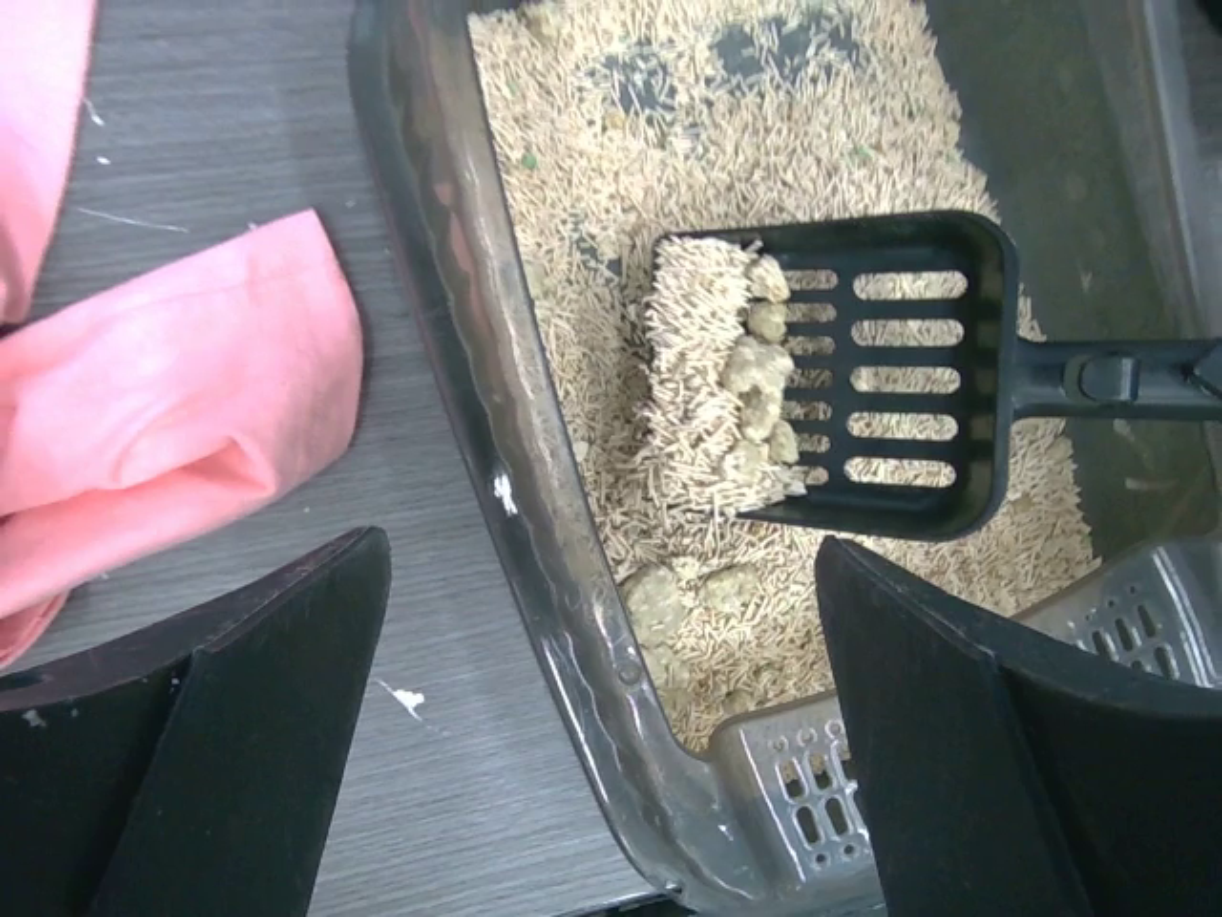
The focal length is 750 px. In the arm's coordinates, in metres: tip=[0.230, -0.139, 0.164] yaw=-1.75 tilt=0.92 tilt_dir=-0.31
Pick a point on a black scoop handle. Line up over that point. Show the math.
Black scoop handle: pixel (1135, 381)
Going straight down, the gripper lands at: (563, 528)
Offset right in the picture ~ 0.150 m
Offset up in the picture ~ 0.041 m
Picture right, in the arm's axes = (cos(yaw), sin(yaw)) = (cos(-1.75), sin(-1.75)) = (-0.178, -0.984)
Picture up, in the arm's axes = (-sin(yaw), cos(yaw)) = (0.984, -0.178)
Move = offset right * picture right + offset up * picture up = 0.150 * (-0.178, -0.984) + 0.041 * (0.984, -0.178) = (0.014, -0.155) m
Goal = tip + move = (0.230, -0.139) + (0.014, -0.155) = (0.244, -0.294) m
Length of the move = sqrt(0.014**2 + (-0.155)**2) = 0.156 m
Lined up to begin with (within 0.02 m)? 0.156 >= 0.02, so no
